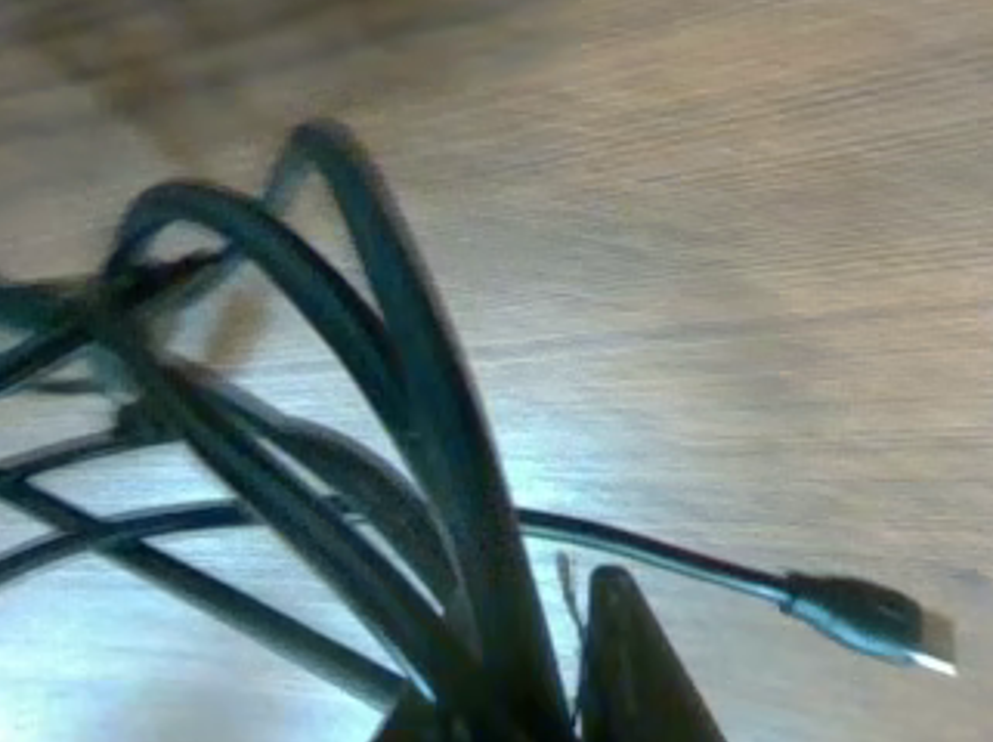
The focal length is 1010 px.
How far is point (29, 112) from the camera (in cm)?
23.9
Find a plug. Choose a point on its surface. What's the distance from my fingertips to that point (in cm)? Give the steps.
Where the fingertips would meet: pixel (570, 611), depth ≈ 9.5 cm
Plug: pixel (852, 607), depth ≈ 19.7 cm
Forward = object depth − fingertip depth = 19.7 − 9.5 = 10.2 cm
Right of the fingertips ≈ 5.5 cm
Down from the fingertips ≈ 3.7 cm
Total distance = √(forward² + right² + down²) = √(10.2² + 5.5² + 3.7²) = 12.2 cm
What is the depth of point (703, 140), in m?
0.175
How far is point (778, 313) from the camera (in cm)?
18.1
